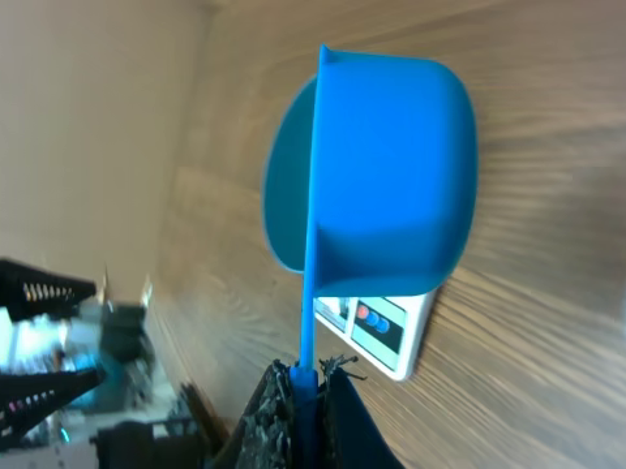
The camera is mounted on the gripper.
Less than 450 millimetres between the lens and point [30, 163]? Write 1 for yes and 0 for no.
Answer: 0
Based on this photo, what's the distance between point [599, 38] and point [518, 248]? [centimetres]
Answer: 14.7 centimetres
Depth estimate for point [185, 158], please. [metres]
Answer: 1.024 metres
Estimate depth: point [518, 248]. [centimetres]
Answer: 29.5 centimetres
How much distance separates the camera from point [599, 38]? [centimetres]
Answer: 27.1 centimetres
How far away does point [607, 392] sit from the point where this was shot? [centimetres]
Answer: 23.8 centimetres
